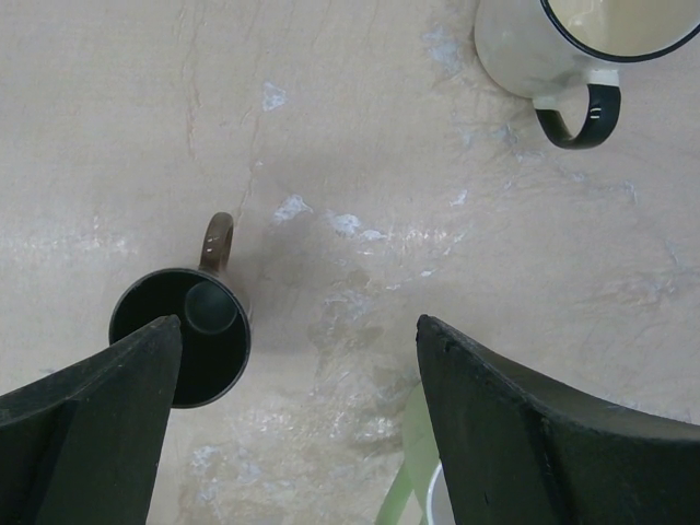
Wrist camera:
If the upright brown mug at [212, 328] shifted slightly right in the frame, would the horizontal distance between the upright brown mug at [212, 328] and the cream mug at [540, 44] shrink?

Yes

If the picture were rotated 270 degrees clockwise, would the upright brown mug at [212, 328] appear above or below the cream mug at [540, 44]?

Below

